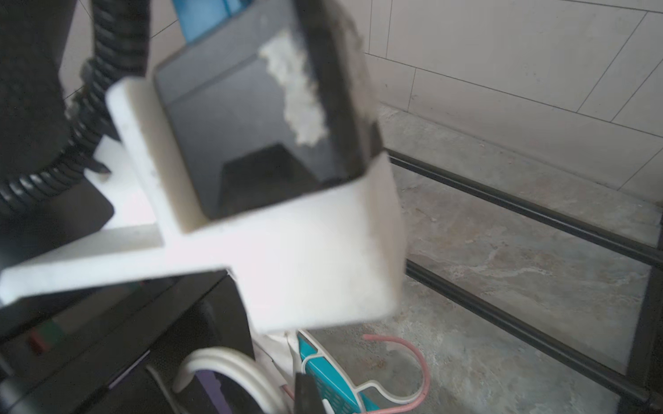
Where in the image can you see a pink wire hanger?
(426, 378)

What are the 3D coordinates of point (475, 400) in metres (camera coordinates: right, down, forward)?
(0.158, 0.204, 0.361)

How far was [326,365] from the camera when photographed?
11.11 inches

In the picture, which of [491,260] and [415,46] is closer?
[491,260]

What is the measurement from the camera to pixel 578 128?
491mm

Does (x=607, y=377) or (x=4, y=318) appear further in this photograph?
(x=607, y=377)

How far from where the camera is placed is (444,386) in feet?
1.21

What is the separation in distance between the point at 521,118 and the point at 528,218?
0.497 feet

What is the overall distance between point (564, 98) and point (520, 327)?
0.990ft

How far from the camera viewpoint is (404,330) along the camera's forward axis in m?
0.40

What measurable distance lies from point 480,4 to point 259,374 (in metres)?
0.52

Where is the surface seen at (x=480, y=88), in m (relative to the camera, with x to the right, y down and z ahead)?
(0.228, -0.174, 0.529)

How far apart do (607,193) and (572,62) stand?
0.18 m

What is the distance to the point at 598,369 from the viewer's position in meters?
0.34

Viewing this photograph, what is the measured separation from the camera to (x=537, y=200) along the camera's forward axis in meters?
0.50

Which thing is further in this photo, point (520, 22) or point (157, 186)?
point (520, 22)

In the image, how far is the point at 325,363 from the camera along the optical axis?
0.927 feet

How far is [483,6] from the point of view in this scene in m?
0.46
